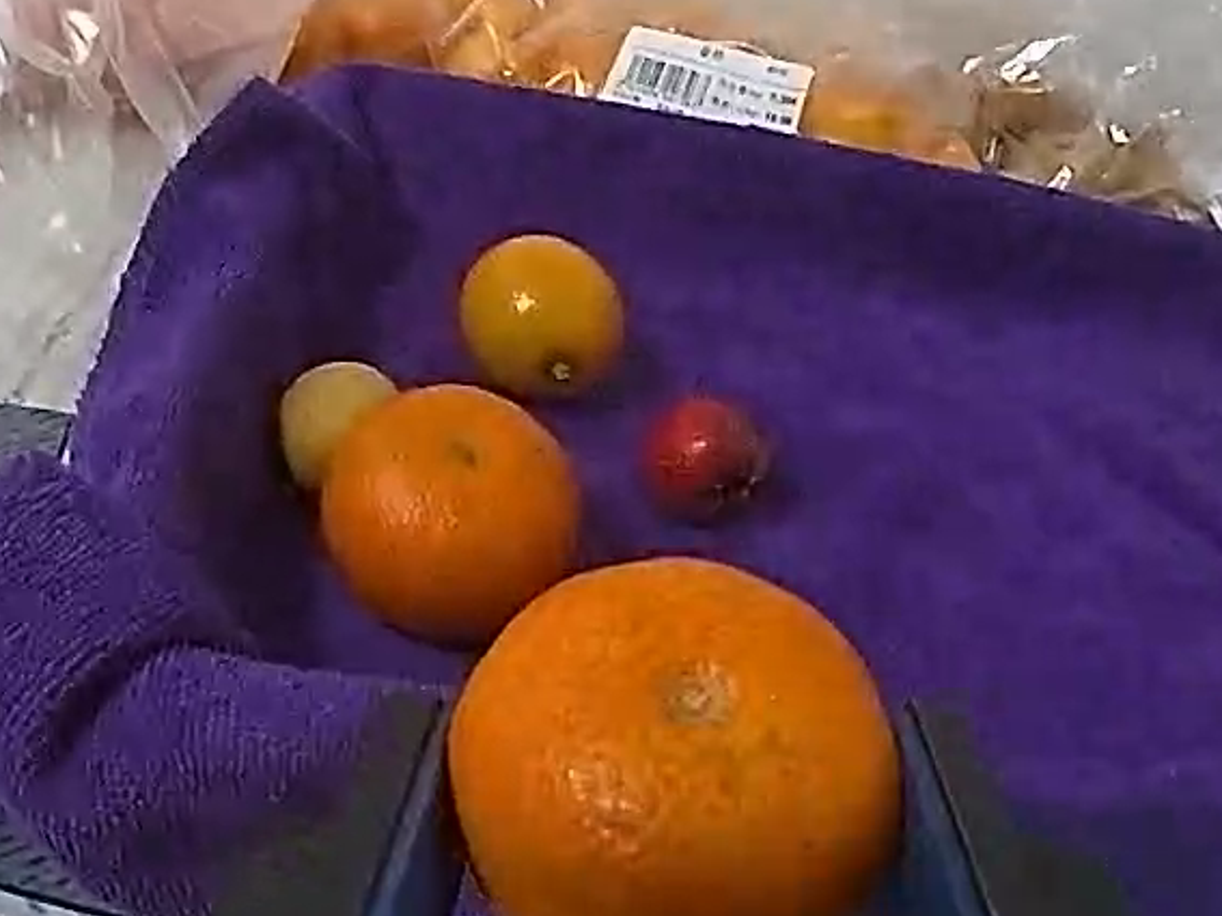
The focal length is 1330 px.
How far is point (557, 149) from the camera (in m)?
0.319
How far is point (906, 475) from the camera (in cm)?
27.3
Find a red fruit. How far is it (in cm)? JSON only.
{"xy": [699, 449], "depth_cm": 23.9}
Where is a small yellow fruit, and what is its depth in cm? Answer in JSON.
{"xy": [341, 391], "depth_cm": 22.2}
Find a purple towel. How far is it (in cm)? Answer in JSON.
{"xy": [1011, 391], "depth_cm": 31.3}
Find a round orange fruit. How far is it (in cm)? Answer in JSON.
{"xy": [675, 751], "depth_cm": 10.0}
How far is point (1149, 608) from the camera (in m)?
0.254
